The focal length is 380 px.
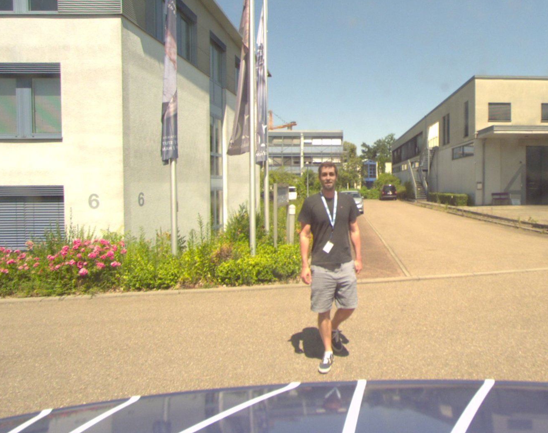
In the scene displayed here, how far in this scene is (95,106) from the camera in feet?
36.0

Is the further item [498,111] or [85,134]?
[498,111]

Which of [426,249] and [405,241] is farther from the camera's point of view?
[405,241]

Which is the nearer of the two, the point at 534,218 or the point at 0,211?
the point at 0,211

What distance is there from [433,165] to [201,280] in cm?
3359

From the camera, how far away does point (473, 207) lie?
2331 centimetres

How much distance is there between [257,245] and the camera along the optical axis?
7818 mm

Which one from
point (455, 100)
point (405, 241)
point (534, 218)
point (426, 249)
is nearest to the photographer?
point (426, 249)

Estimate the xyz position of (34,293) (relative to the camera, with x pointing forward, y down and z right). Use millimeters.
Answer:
(7364, 1222, -3706)

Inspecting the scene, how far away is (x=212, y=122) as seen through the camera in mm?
17116

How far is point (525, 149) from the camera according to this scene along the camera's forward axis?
2276cm

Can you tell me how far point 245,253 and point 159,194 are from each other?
537 cm

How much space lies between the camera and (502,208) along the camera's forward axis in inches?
852

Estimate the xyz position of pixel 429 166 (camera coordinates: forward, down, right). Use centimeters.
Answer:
(3764, -532, 1683)

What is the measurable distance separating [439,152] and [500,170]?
34.0ft

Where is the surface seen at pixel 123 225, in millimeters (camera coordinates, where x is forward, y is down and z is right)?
(11246, 188, -3736)

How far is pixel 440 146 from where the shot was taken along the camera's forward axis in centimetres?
3263

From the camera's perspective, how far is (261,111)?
8717mm

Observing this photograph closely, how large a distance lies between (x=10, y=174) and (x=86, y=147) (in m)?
2.13

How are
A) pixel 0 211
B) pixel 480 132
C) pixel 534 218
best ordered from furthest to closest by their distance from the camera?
pixel 480 132 → pixel 534 218 → pixel 0 211

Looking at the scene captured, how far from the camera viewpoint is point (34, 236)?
11.9 meters

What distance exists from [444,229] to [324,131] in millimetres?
45616

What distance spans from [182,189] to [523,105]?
22897 mm
